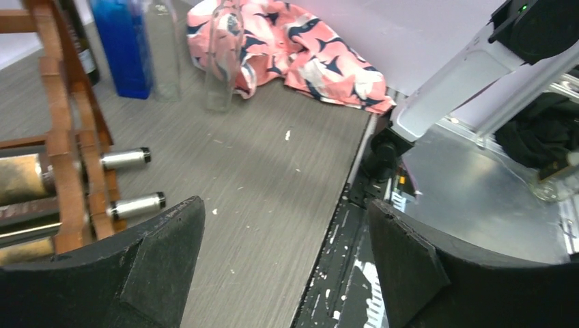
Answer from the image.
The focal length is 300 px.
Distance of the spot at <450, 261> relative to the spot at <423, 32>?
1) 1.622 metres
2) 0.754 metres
2

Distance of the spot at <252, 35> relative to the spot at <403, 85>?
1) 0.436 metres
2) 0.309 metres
1

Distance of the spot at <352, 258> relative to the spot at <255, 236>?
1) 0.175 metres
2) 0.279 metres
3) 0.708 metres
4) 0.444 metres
1

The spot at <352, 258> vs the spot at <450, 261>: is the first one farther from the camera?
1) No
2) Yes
2

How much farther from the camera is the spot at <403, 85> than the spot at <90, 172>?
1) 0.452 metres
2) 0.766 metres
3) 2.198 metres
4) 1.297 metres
1

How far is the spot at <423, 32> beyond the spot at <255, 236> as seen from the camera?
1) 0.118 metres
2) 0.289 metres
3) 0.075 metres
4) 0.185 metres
4

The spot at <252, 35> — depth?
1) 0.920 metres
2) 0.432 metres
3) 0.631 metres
3

